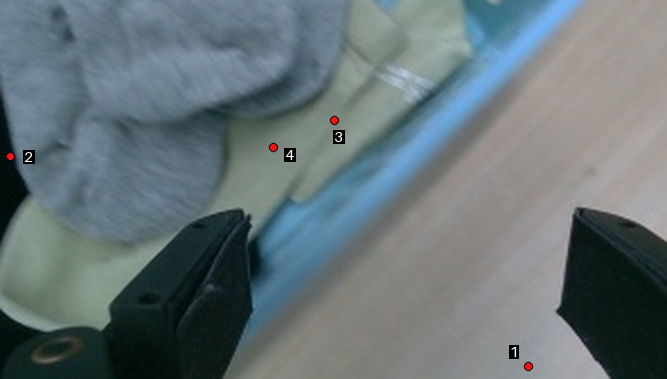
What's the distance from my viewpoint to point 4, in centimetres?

Point 4 appears at a camera distance of 19.3 cm.

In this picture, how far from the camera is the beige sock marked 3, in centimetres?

The beige sock marked 3 sits 19.0 cm from the camera.

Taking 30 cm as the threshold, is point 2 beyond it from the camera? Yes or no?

no

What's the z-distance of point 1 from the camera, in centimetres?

The camera sees point 1 at a depth of 21.3 cm.

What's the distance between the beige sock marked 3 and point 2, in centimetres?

The distance of the beige sock marked 3 from point 2 is about 12.0 cm.

